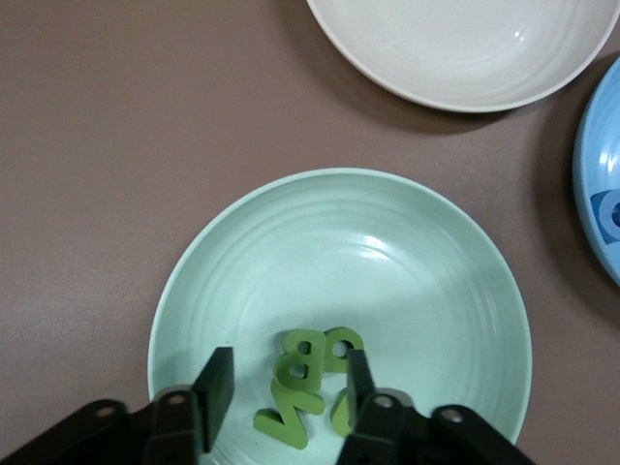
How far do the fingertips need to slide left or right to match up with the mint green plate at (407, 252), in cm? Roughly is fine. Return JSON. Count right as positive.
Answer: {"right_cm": 6}
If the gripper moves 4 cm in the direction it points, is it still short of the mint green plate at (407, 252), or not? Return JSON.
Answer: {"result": true}
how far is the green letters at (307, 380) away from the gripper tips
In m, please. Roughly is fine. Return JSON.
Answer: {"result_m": 0.04}
